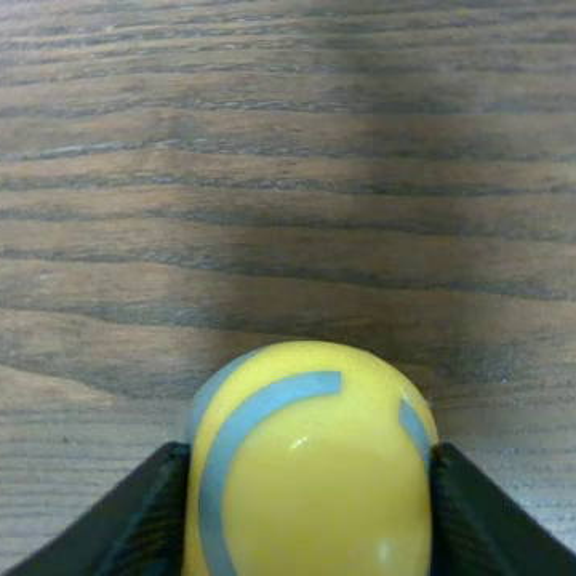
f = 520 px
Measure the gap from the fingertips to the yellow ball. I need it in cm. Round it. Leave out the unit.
2

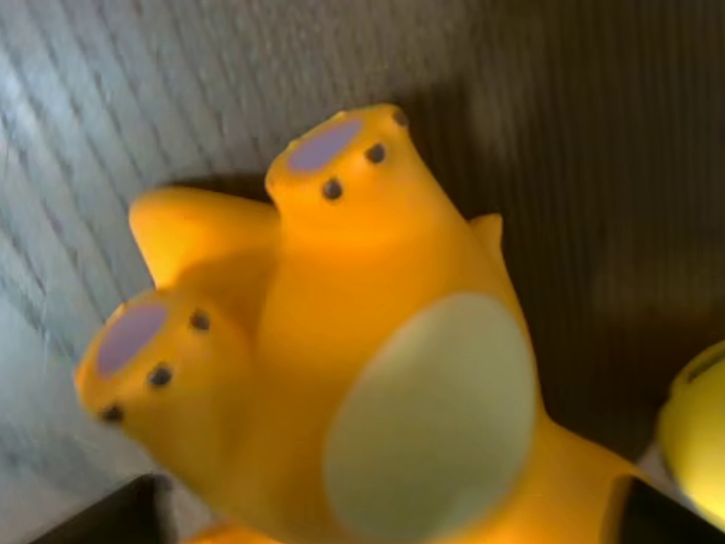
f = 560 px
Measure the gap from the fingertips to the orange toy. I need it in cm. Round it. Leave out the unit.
3

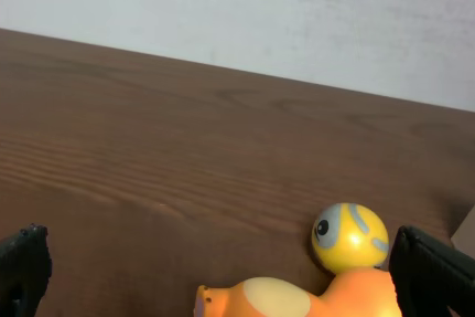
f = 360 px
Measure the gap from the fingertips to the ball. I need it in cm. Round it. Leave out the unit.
20

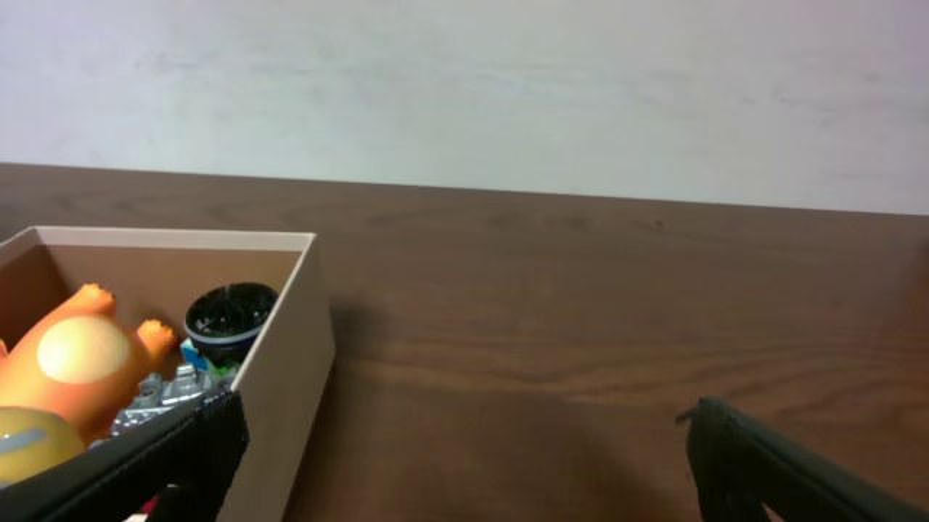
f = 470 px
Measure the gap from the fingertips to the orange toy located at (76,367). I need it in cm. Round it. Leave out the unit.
25

